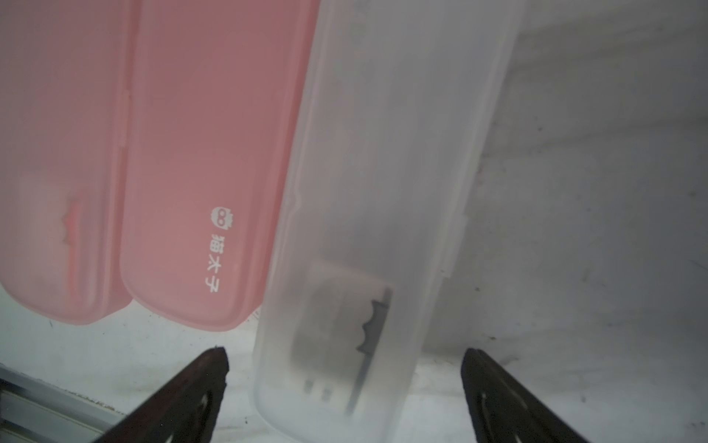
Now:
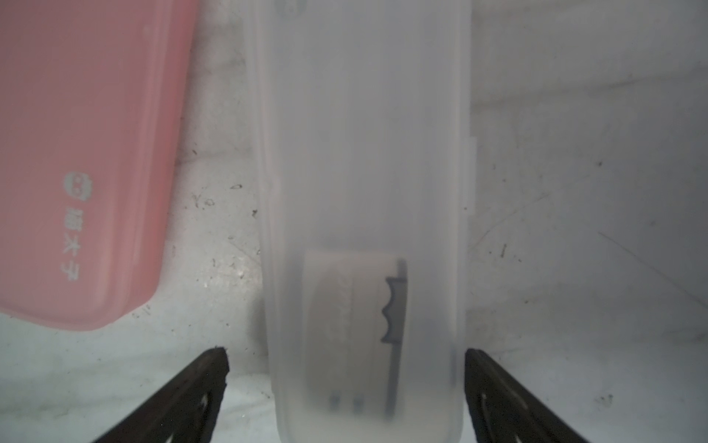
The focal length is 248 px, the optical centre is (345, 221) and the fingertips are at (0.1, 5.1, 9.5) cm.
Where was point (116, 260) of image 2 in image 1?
[246, 276]
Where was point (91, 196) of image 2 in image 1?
[231, 226]
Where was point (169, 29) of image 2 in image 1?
[295, 91]
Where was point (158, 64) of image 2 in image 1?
[286, 120]
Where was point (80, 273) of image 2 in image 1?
[220, 286]
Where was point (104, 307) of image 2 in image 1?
[234, 313]
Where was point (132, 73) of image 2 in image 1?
[267, 128]
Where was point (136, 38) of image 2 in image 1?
[271, 100]
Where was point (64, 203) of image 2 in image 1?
[210, 231]
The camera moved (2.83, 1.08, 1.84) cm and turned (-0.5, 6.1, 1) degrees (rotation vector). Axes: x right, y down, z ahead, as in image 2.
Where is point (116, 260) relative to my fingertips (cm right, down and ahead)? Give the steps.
In image 1: (246, 276)
Lens distortion: small
With the camera's turn undone = (246, 276) rotated by (0.5, -6.1, -1) degrees = (215, 278)
Shift in x = 215 - 116 = 99 px
Pixels from centre = 215 - 345 = -130 px
Depth = (focal length · move right - pixels from centre · move ahead) / shift = (248 · 2.83 - (-130) · 1.84) / 99 = (701.84 - (-239.2)) / 99 = 941.04 / 99 = 9.5 cm
Right of the camera = (x - centre x) · depth / focal length = (116 - 345) · 9.5 / 248 = -8.8 cm
Down from the camera = (y - centre y) · depth / focal length = (260 - 221) · 9.5 / 248 = 1.5 cm
From the fingertips = (right, down, depth) - fingertips = (-8.8, 1.5, 9.5) - (0.1, 5.1, 9.5) = (-8.9, -3.6, 0.0) cm
Would the fingertips close on that exact spot? no
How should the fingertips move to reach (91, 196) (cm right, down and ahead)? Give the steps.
In image 1: (231, 226)
Lens distortion: small
With the camera's turn undone = (231, 226) rotated by (0.5, -6.1, -1) degrees = (197, 226)
Shift in x = 197 - 91 = 106 px
Pixels from centre = 197 - 345 = -148 px
Depth = (focal length · move right - pixels from centre · move ahead) / shift = (248 · 2.83 - (-148) · 1.84) / 106 = (701.84 - (-272.32)) / 106 = 974.16 / 106 = 9.2 cm
Right of the camera = (x - centre x) · depth / focal length = (91 - 345) · 9.2 / 248 = -9.4 cm
Down from the camera = (y - centre y) · depth / focal length = (196 - 221) · 9.2 / 248 = -0.9 cm
From the fingertips = (right, down, depth) - fingertips = (-9.4, -0.9, 9.2) - (0.1, 5.1, 9.5) = (-9.5, -6.0, -0.3) cm
Would the fingertips close on that exact spot? no
